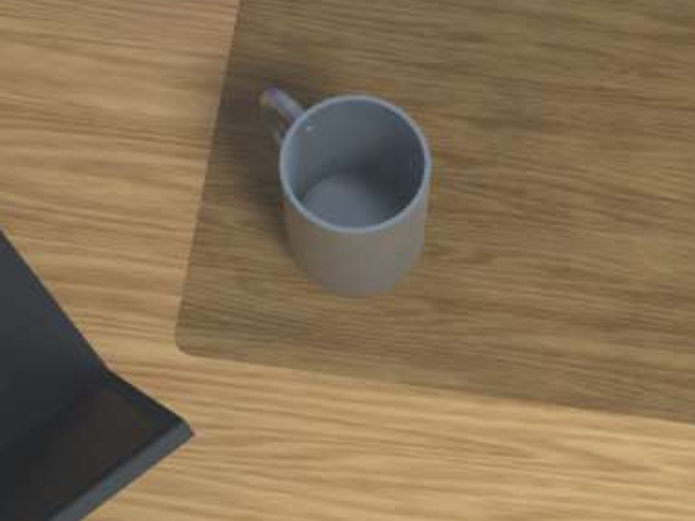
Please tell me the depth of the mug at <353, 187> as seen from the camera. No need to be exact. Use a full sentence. The image puts the mug at <353, 187> at a depth of 92 cm.
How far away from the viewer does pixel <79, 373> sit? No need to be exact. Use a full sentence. The estimated depth of pixel <79, 373> from the camera is 87 cm.
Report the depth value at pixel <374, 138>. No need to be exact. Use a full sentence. Pixel <374, 138> is at a depth of 87 cm.
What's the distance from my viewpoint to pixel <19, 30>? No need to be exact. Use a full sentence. The camera is separated from pixel <19, 30> by 96 cm.
